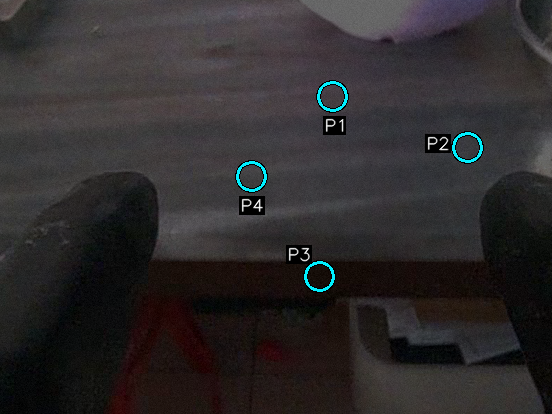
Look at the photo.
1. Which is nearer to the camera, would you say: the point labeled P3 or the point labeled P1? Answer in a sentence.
Between the point labeled P3 and the point labeled P1, the one more in the foreground is the point labeled P3.
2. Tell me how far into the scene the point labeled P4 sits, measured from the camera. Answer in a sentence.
The z-distance from the camera to the point labeled P4 is 19.3 centimetres.
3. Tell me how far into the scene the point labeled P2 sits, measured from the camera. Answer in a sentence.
Judging by eye, the point labeled P2 is 20.1 centimetres from the camera.
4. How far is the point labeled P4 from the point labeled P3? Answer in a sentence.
A string stretched from the point labeled P4 to the point labeled P3 would measure 4.1 centimetres.
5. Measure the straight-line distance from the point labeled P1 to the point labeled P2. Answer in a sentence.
The distance from the point labeled P1 to the point labeled P2 is 5.8 centimetres.
